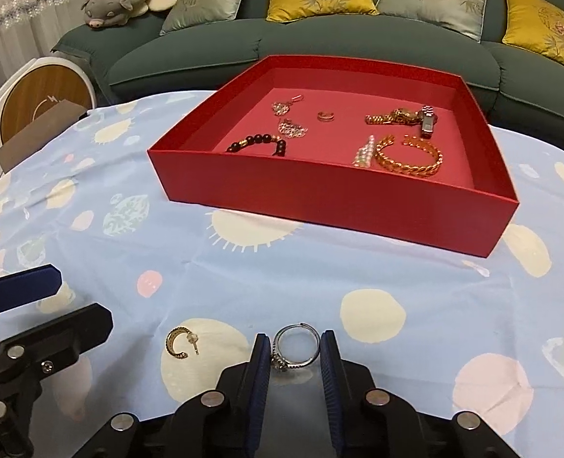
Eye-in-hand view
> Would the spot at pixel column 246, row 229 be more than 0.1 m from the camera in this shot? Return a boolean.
True
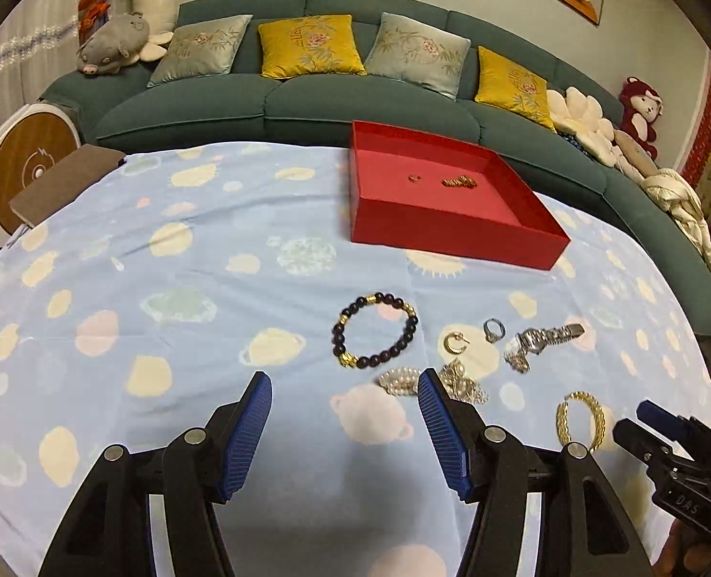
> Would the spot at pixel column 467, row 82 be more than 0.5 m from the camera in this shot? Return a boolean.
True
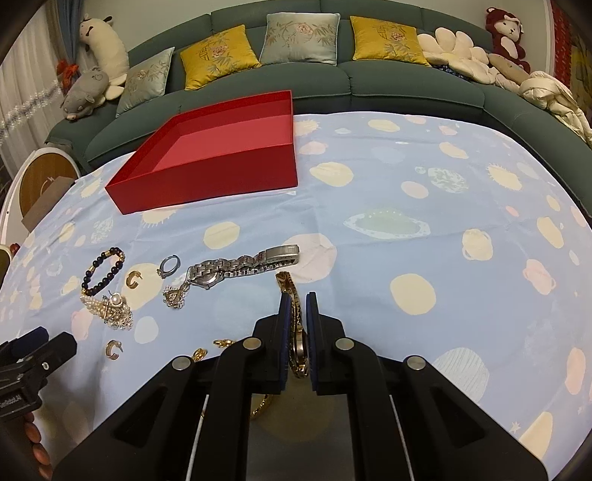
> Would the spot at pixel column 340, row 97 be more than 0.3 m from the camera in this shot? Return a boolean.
True
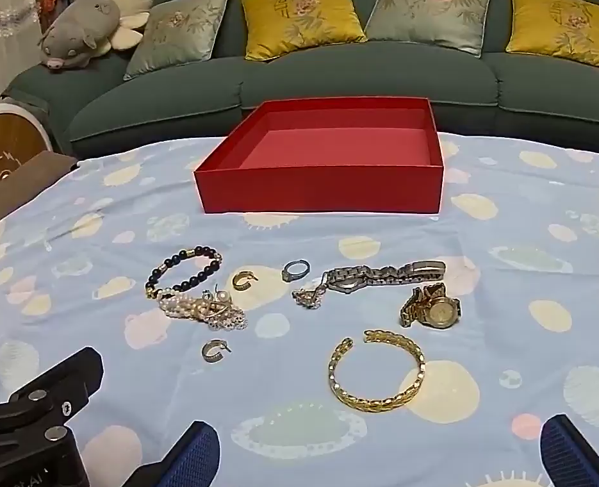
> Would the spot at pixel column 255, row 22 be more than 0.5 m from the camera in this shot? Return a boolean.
True
